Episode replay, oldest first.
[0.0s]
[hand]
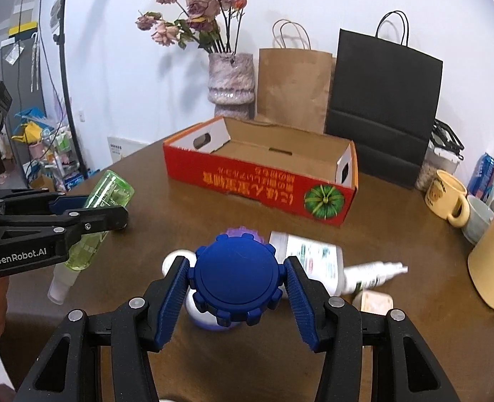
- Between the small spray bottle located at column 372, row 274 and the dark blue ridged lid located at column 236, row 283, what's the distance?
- 18.0 centimetres
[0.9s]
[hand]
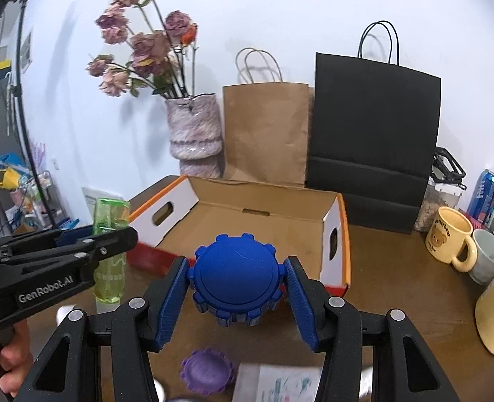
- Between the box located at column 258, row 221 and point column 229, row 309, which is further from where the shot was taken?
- the box located at column 258, row 221
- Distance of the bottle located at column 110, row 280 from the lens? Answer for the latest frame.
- 13.8 centimetres
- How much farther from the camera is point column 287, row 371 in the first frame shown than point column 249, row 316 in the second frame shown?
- 5.5 centimetres
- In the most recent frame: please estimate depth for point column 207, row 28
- 41.7 centimetres
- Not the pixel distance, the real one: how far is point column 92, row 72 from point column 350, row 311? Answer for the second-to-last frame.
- 145.2 centimetres
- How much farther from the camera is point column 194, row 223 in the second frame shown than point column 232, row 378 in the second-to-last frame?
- 27.4 centimetres
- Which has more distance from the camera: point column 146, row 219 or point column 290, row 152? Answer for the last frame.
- point column 290, row 152
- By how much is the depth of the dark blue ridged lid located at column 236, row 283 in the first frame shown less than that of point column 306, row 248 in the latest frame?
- 24.9 centimetres
